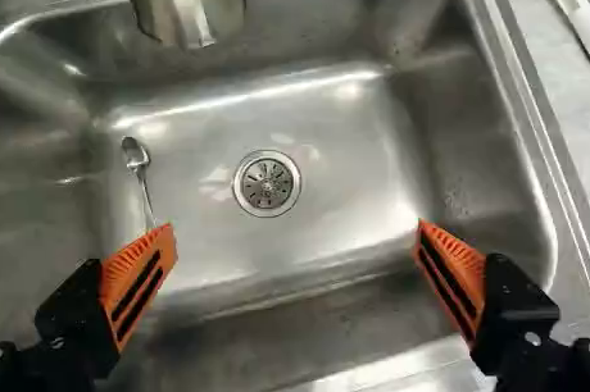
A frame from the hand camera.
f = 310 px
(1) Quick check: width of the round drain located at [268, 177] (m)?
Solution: 0.111
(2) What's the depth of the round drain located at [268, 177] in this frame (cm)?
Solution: 51.6
